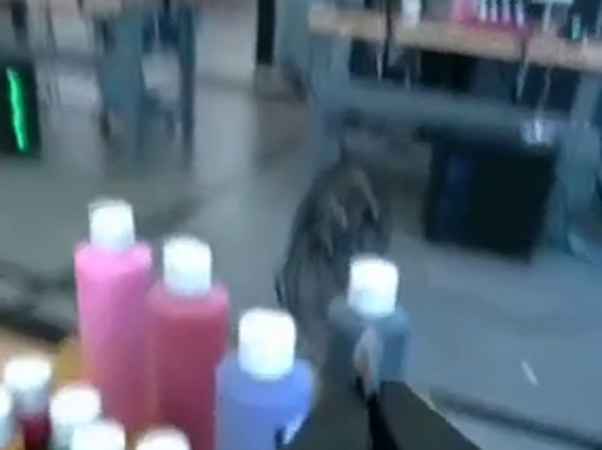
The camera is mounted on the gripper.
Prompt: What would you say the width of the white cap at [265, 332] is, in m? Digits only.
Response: 0.027

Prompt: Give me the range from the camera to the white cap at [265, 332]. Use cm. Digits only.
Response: 32.7

